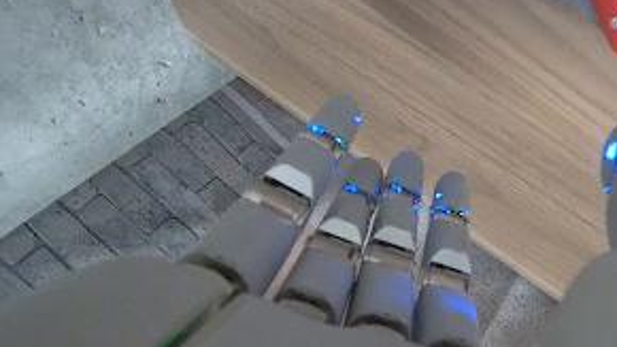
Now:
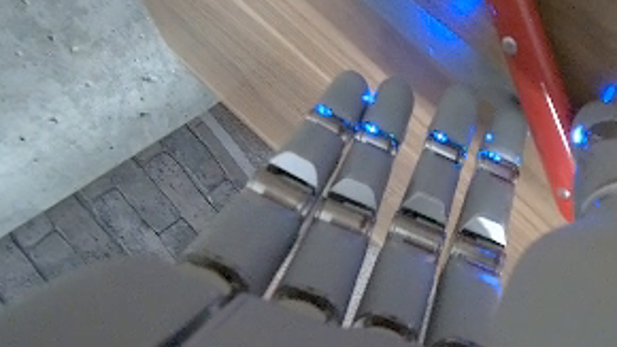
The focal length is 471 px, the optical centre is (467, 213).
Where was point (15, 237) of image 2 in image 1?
[63, 203]
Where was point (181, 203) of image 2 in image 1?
[214, 164]
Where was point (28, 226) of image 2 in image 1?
[73, 193]
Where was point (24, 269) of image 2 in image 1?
[75, 230]
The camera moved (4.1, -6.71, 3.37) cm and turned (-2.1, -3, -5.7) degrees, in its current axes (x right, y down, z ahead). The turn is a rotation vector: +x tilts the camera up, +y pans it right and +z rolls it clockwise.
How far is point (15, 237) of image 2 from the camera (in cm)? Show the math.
Same point in image 1: (63, 203)
Lens distortion: small
Corrected for the turn = (63, 203) rotated by (2.1, 3, 5.7) degrees = (107, 149)
Shift in x = 107 - 15 = 92 px
Pixels from centre = 107 - 467 = -360 px
Depth = (focal length × move right - pixels from centre × move ahead) / shift = (471 × 4.1 - (-360) × 3.37) / 92 = (1931.1 - (-1213.2)) / 92 = 3144.3 / 92 = 34.2 cm
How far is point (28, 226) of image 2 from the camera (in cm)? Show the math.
Same point in image 1: (73, 193)
Lens distortion: small
Corrected for the turn = (73, 193) rotated by (2.1, 3, 5.7) degrees = (116, 140)
Shift in x = 116 - 28 = 88 px
Pixels from centre = 116 - 467 = -351 px
Depth = (focal length × move right - pixels from centre × move ahead) / shift = (471 × 4.1 - (-351) × 3.37) / 88 = (1931.1 - (-1182.87)) / 88 = 3113.97 / 88 = 35.4 cm
